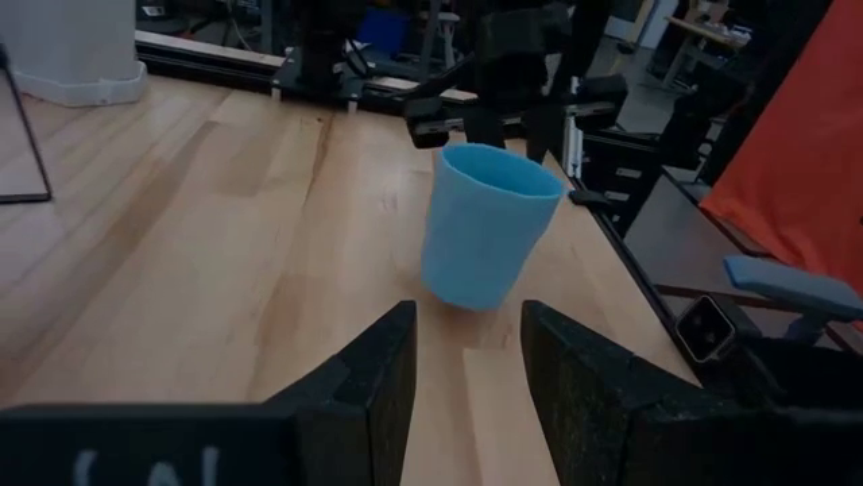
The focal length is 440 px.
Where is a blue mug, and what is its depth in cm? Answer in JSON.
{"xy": [482, 222], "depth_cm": 28.8}
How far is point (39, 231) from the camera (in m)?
0.325
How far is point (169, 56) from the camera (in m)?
0.623
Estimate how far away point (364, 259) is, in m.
0.379
